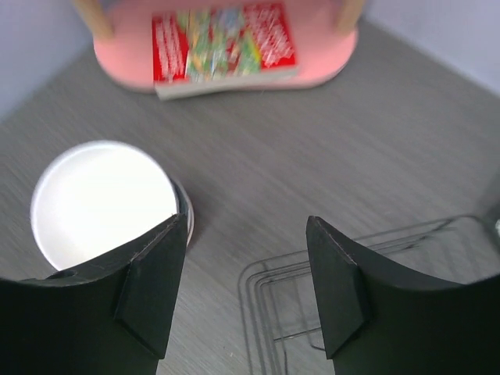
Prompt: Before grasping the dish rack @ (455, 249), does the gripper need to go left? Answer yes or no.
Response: no

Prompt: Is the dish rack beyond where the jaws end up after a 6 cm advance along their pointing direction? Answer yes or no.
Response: yes

